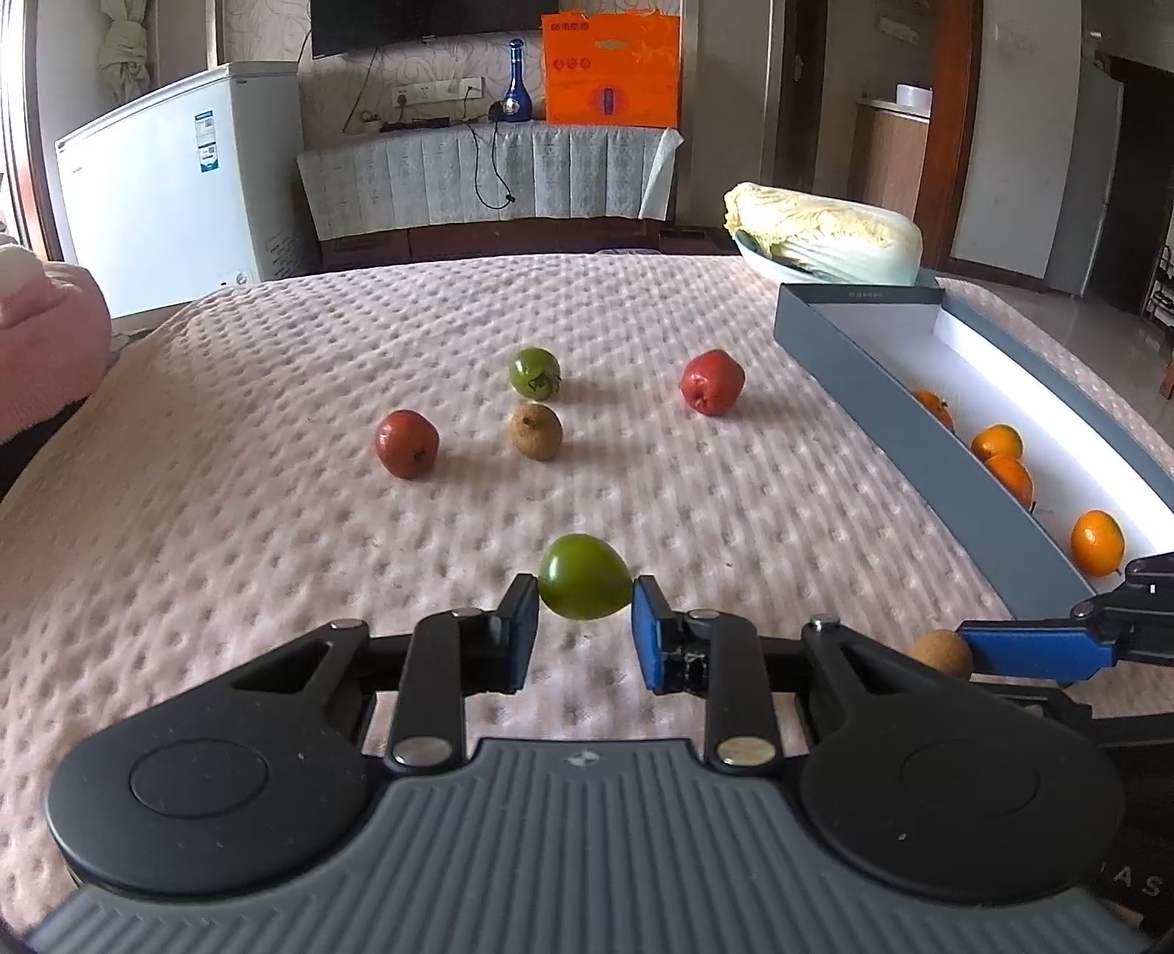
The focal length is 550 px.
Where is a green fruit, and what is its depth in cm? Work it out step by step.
Pixel: (585, 581)
Edge pixels: (585, 534), (585, 620)
Apparent size = 620 − 534 = 86 px
Physical size ≈ 2.5 cm
Depth = focal length × physical size ÷ apparent size = 550 × 2.5 ÷ 86 = 16.0 cm
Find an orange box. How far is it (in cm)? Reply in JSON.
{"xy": [613, 67], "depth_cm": 134.2}
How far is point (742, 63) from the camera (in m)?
1.63
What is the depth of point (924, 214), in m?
2.18
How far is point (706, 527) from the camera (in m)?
0.23
